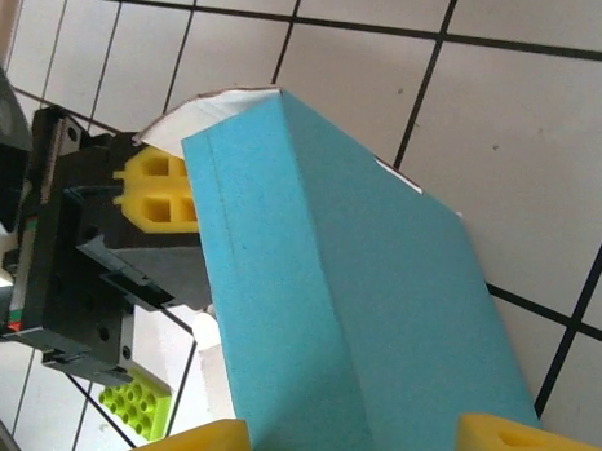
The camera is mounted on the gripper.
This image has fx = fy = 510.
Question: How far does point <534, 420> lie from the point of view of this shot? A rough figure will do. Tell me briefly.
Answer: I'd say 18 centimeters.

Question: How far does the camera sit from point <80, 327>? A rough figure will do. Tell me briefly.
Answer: It's roughly 18 centimeters from the lens.

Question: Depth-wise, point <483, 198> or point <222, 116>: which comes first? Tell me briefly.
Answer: Point <222, 116> is nearer.

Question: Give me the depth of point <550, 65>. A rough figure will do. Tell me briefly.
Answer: 20 centimeters.

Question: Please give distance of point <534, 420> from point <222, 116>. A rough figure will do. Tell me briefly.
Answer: roughly 15 centimeters

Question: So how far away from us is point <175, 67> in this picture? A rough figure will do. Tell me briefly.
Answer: The depth is 37 centimeters.

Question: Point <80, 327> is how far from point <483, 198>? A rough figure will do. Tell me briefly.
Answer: My estimate is 17 centimeters.

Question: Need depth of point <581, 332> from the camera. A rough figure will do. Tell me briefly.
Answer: The depth is 18 centimeters.

